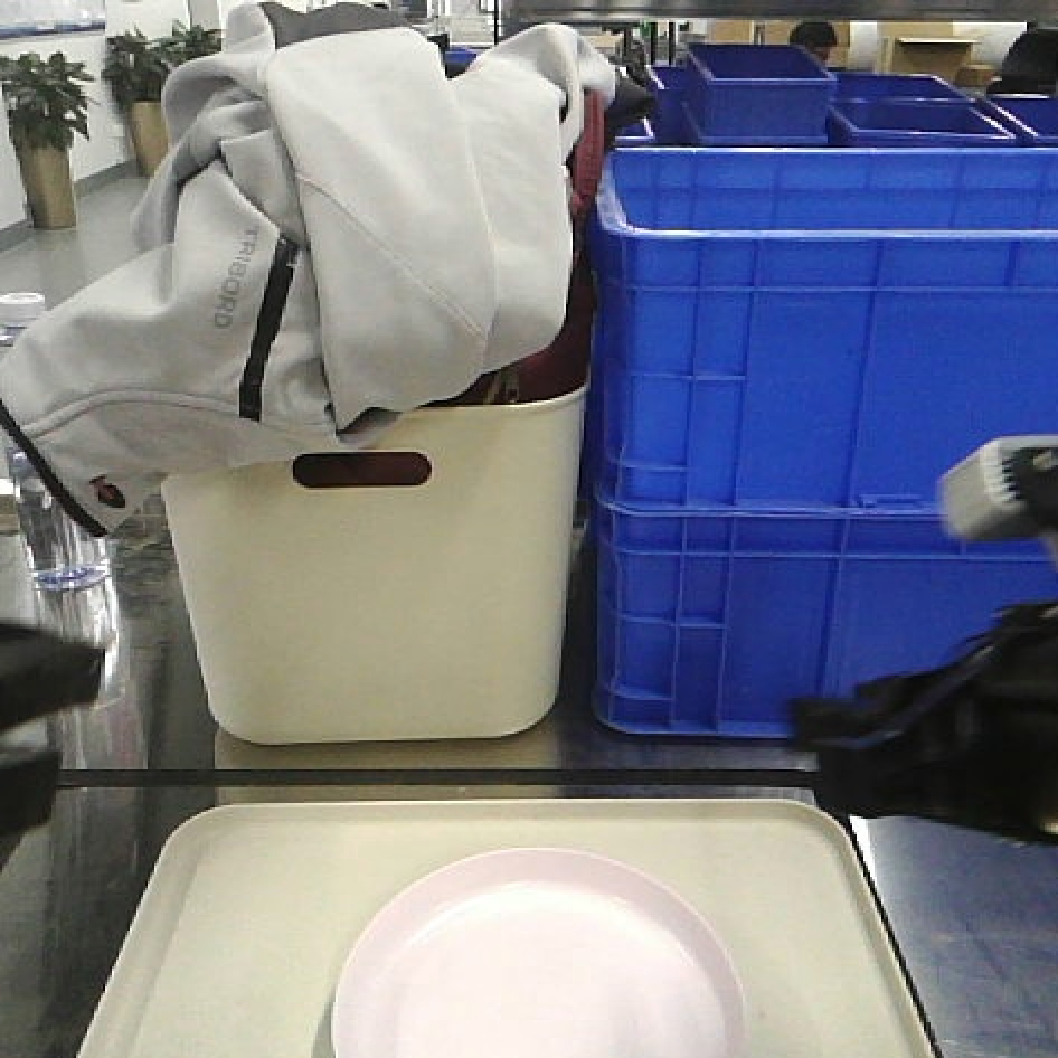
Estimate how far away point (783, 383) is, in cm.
60.7
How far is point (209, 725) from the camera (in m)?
0.727
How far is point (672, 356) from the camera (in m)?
0.603
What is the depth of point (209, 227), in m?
0.497
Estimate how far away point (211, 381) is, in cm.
49.4
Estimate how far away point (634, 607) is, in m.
0.675
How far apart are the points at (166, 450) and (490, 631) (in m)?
0.223
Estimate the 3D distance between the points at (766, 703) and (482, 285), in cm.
33.6
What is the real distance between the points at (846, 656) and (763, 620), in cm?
5.8
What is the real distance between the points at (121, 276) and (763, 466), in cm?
35.4
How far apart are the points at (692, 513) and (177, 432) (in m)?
0.285
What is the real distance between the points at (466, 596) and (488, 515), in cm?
5.5
